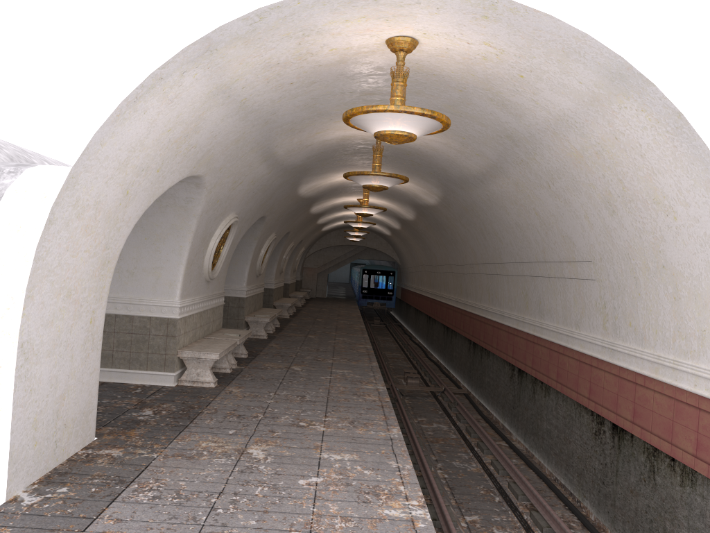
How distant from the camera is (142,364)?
8.82 meters

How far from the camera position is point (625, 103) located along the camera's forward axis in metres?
5.06

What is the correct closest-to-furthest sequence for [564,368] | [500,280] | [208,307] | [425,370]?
[564,368] < [208,307] < [500,280] < [425,370]

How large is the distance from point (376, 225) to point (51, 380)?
23700mm

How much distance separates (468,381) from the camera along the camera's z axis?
51.4 ft

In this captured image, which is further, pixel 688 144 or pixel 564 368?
pixel 564 368

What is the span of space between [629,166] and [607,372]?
2.81 metres

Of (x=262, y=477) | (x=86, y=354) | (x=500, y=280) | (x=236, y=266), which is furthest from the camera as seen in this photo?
(x=236, y=266)

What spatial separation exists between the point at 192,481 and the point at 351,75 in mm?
4375

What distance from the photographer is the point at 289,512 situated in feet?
15.3

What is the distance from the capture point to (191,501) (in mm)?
4732

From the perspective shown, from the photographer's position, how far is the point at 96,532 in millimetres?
4100

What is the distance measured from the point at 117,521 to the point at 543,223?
677cm

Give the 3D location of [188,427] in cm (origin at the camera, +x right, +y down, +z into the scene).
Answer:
(-183, 177, 675)

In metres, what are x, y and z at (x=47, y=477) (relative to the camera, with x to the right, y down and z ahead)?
(-2.50, 1.72, 5.00)

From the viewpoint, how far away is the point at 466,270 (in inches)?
617

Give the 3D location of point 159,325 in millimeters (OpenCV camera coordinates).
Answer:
(-2810, 850, 8821)

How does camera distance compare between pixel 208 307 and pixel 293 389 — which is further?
pixel 208 307

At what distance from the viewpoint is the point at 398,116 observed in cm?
533

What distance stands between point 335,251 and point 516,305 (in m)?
23.3

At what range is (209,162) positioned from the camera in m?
7.30

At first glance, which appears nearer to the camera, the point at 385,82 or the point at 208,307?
the point at 385,82

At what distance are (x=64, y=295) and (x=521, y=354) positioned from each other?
8.07m
